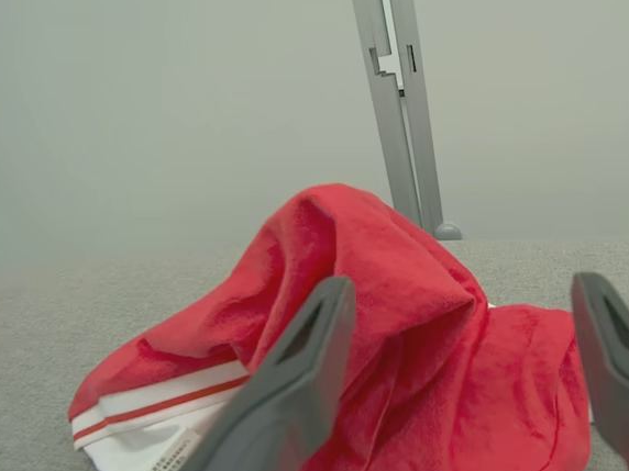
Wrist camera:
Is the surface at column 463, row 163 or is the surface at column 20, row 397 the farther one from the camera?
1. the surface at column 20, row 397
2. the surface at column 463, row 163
2.
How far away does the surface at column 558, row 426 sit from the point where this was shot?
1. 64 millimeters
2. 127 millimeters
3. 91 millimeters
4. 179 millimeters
4.
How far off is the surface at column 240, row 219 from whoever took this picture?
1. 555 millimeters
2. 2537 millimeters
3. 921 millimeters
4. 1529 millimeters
3.
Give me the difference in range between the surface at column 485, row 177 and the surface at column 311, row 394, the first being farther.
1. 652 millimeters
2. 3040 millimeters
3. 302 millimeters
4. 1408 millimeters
1.
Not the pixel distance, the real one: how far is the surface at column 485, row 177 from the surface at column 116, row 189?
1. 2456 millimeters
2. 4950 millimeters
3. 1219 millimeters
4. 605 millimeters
4.
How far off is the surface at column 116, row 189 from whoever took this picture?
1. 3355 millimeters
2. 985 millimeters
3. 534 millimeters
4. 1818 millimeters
2.
